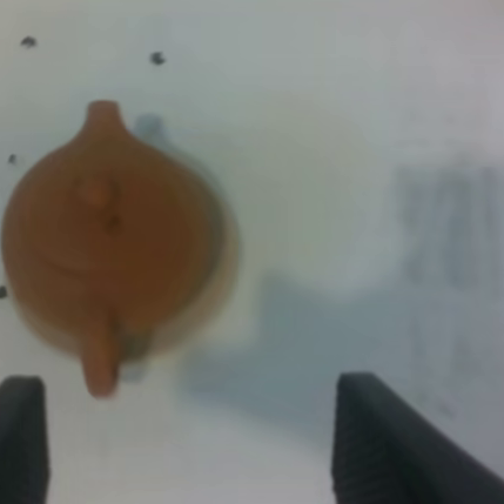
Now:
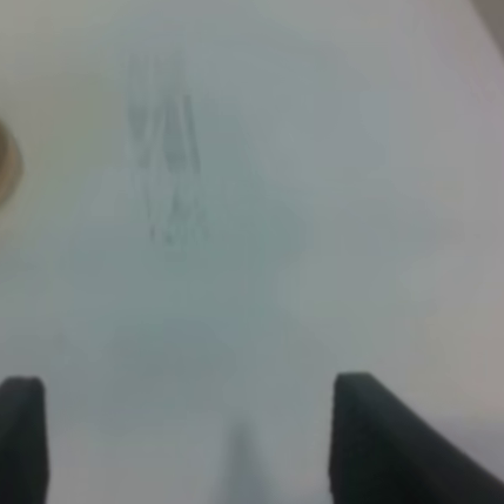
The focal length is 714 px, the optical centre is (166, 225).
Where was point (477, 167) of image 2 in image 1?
out of view
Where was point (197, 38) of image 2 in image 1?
[499, 64]
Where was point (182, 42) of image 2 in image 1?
[475, 71]
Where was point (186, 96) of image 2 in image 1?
[477, 170]
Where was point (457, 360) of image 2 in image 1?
out of view
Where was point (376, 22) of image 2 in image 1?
out of view
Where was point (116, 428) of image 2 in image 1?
out of view
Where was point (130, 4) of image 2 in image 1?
out of view
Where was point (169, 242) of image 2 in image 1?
[444, 428]
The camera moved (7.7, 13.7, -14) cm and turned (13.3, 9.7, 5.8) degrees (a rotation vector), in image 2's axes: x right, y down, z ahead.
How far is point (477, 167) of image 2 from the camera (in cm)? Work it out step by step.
Same point in image 1: out of view, so can't triangulate
Estimated depth ≈ 48.2 cm
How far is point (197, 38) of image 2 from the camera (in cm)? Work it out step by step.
Same point in image 1: (499, 64)
Lens distortion: small
With the camera's turn undone = (499, 64) rotated by (-13.3, -9.7, -5.8) degrees = (346, 213)
Disparity in y = 213 - 38 = 175 px
Pixels from centre = 213 - 225 = -12 px
Depth = (focal length × move down - pixels from centre × move ahead) / disparity = (714 × 13.7 - (-12) × (-14)) / 175 = (9781.8 - 168) / 175 = 9613.8 / 175 = 54.9 cm
